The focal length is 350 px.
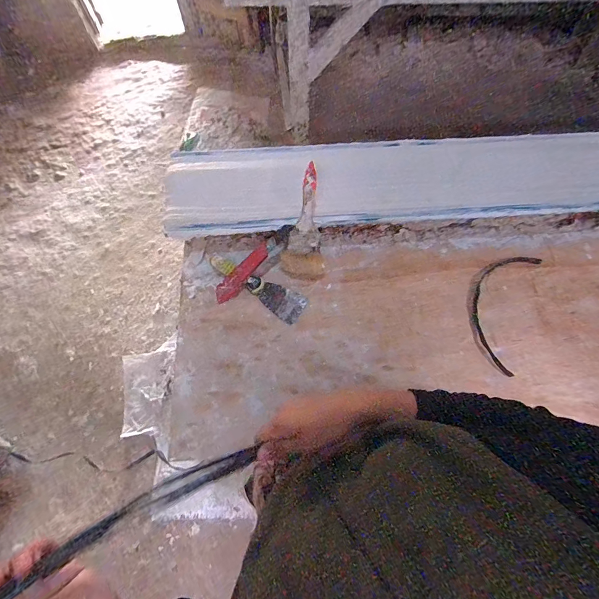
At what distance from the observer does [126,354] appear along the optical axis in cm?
142.4

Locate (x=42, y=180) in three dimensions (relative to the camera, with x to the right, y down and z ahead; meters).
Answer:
(-1.279, -0.596, 1.756)

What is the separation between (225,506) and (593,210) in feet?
4.421

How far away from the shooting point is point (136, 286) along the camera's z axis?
1.550 metres

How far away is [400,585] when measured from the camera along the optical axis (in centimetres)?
36.2

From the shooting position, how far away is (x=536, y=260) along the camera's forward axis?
0.691 metres

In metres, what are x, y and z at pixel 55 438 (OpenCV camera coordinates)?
(-0.917, 0.522, 1.325)

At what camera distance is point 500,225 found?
0.712 meters

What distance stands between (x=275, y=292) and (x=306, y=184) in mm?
201

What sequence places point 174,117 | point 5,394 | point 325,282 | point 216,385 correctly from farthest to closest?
point 174,117
point 5,394
point 325,282
point 216,385

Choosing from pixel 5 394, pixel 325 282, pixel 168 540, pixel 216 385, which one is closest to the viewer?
pixel 216 385

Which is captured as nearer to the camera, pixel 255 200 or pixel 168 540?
pixel 255 200

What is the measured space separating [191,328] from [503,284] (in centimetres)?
58.7

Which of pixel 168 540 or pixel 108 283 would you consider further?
pixel 108 283

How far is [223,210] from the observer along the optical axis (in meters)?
0.662

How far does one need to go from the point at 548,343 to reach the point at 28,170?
224.6cm

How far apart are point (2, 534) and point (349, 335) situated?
145.5 centimetres

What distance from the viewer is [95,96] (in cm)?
195.4

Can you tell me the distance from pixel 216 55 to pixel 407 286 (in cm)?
208.5

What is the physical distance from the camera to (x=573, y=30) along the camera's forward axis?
1442 millimetres

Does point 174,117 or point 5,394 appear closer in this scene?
point 5,394

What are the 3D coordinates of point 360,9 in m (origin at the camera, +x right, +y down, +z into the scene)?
(0.204, -0.961, 1.167)

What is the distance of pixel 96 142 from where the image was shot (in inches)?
73.06
